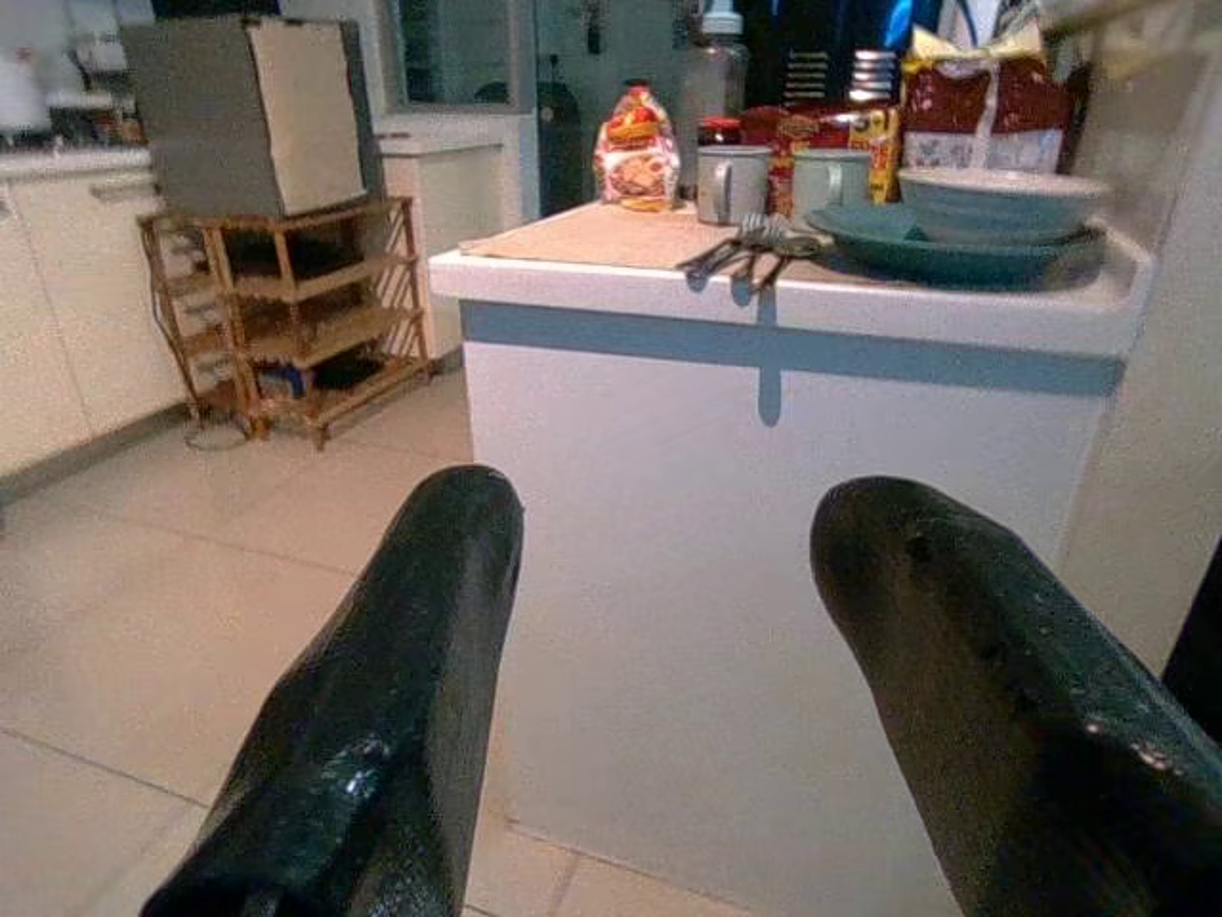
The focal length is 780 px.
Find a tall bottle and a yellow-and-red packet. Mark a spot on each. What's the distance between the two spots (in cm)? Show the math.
Tall bottle: at (716, 67), depth ≈ 96.4 cm
Yellow-and-red packet: at (638, 153), depth ≈ 92.2 cm
Offset in the image plane ≈ 15.9 cm
Depth offset = 96.4 − 92.2 = 4.2 cm
Distance = √(offset in the image plane² + depth offset²) = √(15.9² + 4.2²) = 16.4 cm
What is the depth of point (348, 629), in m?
0.066
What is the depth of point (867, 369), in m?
0.587
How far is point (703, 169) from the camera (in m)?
0.829
